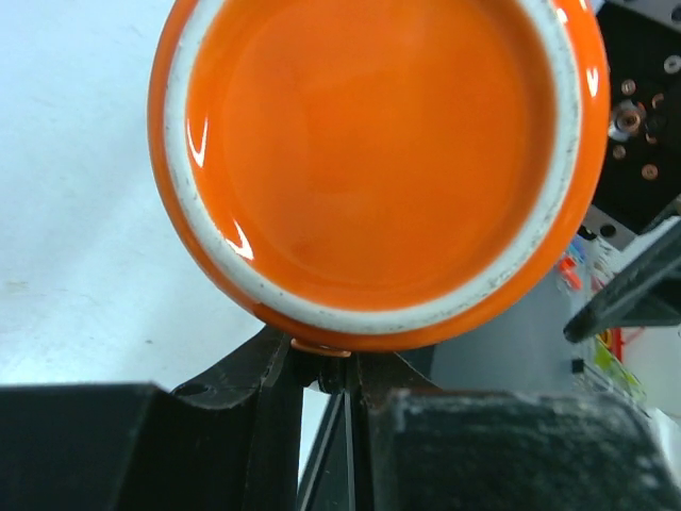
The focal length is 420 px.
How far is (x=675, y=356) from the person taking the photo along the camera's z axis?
2.038 m

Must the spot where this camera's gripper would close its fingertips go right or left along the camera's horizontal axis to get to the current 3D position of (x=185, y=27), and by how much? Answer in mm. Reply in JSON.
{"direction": "left", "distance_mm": 25}

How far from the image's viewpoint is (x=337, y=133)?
0.088 metres

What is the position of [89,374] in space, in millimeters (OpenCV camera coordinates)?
(-234, 107, 390)

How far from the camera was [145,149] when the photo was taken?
0.492 meters

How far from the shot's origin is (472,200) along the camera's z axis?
8.7 centimetres

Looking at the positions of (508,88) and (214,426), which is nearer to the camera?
(214,426)

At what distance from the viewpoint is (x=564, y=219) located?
7.9 centimetres

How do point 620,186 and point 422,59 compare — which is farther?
point 620,186

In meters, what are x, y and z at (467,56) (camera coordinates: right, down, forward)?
(0.026, -0.041, 0.084)

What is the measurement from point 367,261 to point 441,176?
2.4cm

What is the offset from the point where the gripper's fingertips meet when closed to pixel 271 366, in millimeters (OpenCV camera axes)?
(-9, 5, -63)

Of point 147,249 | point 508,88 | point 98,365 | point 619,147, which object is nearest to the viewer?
point 508,88

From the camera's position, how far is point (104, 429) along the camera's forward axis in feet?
0.104

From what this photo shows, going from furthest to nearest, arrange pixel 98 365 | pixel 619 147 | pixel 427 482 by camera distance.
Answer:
pixel 98 365
pixel 619 147
pixel 427 482

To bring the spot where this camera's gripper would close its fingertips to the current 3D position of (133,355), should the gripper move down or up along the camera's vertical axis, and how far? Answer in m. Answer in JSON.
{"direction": "down", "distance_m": 0.077}

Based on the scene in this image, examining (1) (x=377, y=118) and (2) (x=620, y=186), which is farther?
(2) (x=620, y=186)

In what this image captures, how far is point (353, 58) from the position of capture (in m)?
0.086

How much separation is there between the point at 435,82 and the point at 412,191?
0.074 feet

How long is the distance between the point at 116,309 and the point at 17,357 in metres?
0.089

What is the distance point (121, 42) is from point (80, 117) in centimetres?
13.0

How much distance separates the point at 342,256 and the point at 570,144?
49mm

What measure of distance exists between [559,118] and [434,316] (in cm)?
4.4

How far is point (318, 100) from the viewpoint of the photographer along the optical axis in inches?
3.46

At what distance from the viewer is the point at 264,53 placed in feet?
0.288

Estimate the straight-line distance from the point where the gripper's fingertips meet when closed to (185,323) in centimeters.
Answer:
34.9

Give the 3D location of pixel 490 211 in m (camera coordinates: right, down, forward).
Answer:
(0.031, -0.010, 0.086)
